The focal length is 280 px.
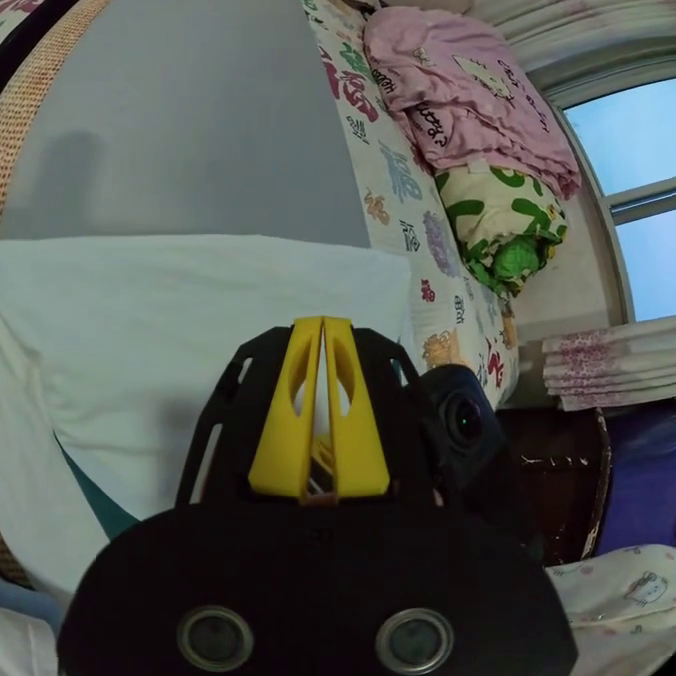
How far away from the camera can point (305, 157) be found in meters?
0.317

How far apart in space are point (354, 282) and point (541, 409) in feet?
3.477

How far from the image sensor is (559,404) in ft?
2.769

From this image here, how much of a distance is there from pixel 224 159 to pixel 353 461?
11.68 inches

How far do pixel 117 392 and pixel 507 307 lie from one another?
1185 mm

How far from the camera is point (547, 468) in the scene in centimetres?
55.5

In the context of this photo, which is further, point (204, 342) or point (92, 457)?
point (204, 342)

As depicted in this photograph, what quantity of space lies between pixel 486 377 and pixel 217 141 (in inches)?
29.97

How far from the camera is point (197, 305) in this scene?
21.2 cm

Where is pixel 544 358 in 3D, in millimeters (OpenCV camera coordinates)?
(847, 100, 972)

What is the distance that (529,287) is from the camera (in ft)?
3.353

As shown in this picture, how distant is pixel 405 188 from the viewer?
523 millimetres

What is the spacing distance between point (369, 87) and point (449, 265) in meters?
0.495

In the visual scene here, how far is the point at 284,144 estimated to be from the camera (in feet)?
0.965

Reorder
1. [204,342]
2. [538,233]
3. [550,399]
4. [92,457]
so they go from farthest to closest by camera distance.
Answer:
[550,399] > [538,233] > [204,342] > [92,457]

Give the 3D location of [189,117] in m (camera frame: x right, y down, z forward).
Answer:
(-0.154, -0.227, 0.207)

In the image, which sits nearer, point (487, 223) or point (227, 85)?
point (227, 85)

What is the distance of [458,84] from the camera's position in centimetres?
52.3

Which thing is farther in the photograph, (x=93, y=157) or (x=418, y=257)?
(x=418, y=257)

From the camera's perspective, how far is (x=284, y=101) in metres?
0.303

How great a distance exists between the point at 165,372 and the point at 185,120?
0.823 feet

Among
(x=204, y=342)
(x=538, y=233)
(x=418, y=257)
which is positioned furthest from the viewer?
(x=538, y=233)

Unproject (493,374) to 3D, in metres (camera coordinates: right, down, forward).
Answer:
(0.443, 0.110, 0.730)
